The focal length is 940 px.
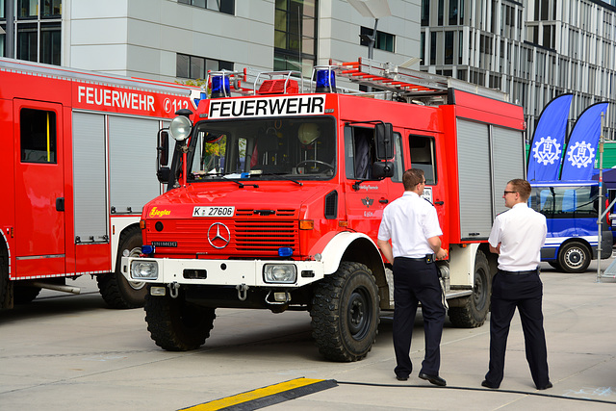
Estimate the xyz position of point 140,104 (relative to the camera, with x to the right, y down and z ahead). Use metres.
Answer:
(-2.57, -1.55, 14.44)

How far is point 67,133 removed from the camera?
42.8 feet

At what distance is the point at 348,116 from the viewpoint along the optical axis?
9.87 m

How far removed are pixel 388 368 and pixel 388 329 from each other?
3050 mm

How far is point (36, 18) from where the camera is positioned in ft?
124

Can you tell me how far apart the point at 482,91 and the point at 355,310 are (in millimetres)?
4621

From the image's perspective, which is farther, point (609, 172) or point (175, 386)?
point (609, 172)

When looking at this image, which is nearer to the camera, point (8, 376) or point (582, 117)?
point (8, 376)

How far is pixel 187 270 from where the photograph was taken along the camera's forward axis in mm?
9227

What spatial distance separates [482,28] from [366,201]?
233 ft

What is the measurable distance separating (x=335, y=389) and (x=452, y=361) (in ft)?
6.60

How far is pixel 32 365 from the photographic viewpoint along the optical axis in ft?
30.5

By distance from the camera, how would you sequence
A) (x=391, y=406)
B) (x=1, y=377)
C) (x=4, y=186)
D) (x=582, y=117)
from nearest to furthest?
(x=391, y=406), (x=1, y=377), (x=4, y=186), (x=582, y=117)

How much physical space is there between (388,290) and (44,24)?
100 ft

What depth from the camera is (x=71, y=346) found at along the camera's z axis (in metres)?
10.7

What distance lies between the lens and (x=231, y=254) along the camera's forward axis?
30.0ft

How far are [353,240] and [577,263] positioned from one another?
15442mm

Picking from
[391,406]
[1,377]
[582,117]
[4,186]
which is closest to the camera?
[391,406]

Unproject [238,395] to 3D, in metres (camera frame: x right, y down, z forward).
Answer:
(-0.57, 1.54, 7.64)

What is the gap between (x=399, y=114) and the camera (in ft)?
35.5

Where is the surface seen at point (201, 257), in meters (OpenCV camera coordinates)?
(-1.05, 0.51, 9.27)

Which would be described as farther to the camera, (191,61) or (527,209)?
(191,61)

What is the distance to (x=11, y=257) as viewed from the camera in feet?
39.5
